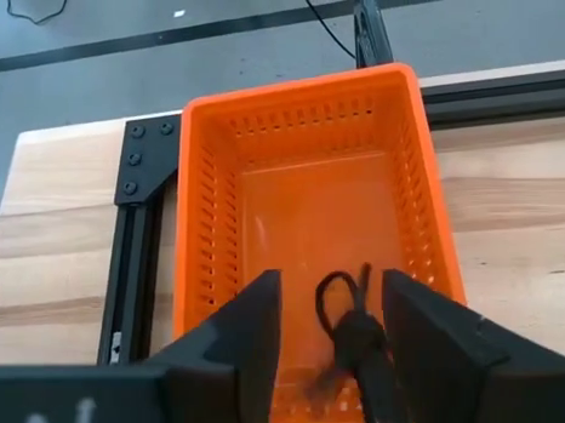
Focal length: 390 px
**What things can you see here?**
Orange basket, gripper fingers, blurry black object, wooden surface, black metal rails, bracket with bolts, thin black cable, grey floor

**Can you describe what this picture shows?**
A dark gripper reaches over an orange plastic basket on a wooden surface, with a blurry black object between its fingers.

**What's the approach distance from the fingertips to the orange basket at pixel (308, 158)? Give it in millimetres.**
134 mm

**Could you work out how far sideways the hand has to go to line up with the orange basket at pixel (308, 158)? Give it in millimetres.**
left: 5 mm

**How much up-down offset separates the orange basket at pixel (308, 158) from the TCP's approach line in the tool frame? Give it in millimetres.**
up: 12 mm

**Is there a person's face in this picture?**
No, there is no face to be seen.

